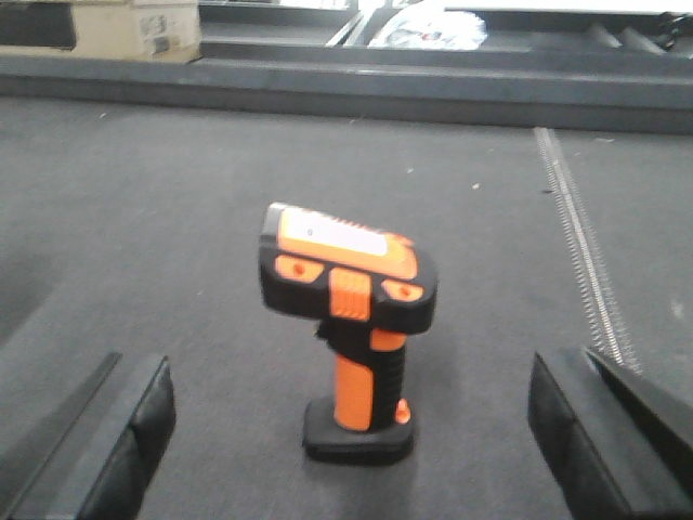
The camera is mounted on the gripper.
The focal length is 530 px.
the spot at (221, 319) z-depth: 497 mm
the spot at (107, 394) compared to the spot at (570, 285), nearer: the spot at (107, 394)
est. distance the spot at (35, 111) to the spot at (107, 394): 1040 mm
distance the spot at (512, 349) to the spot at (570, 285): 115 mm
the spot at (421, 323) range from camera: 292 mm
